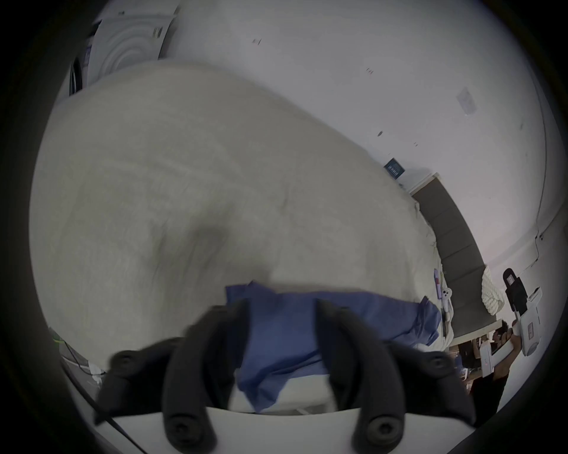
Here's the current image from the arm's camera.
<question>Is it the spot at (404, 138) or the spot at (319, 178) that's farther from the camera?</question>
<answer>the spot at (404, 138)</answer>
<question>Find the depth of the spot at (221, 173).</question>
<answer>25.5 centimeters</answer>
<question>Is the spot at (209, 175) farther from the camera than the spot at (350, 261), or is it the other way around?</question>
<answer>the spot at (350, 261)</answer>
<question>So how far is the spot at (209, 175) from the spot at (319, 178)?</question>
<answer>26.9 centimeters</answer>
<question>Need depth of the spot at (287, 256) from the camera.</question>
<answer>24.4 centimeters</answer>
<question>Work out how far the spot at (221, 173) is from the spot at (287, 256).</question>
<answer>17.2 centimeters</answer>
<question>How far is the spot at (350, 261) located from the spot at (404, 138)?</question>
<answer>114.9 centimeters</answer>
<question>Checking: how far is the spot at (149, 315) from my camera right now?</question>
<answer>11.8 centimeters</answer>
